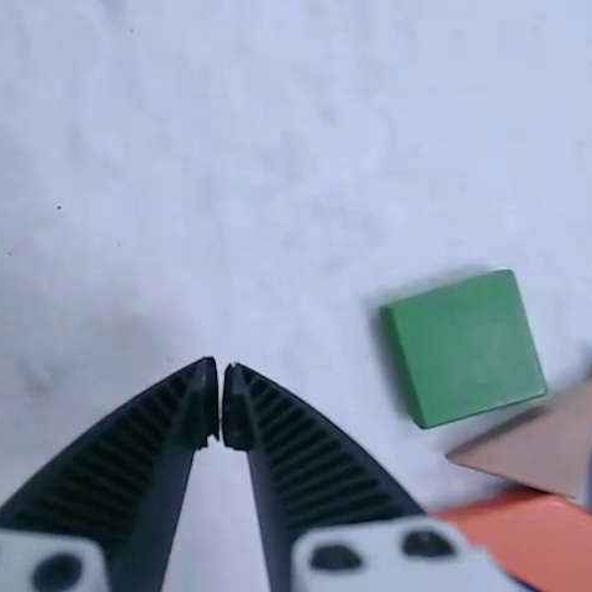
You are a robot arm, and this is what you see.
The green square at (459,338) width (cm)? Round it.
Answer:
4
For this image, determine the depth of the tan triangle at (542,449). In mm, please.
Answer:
161
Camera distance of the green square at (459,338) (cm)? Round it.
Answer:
16
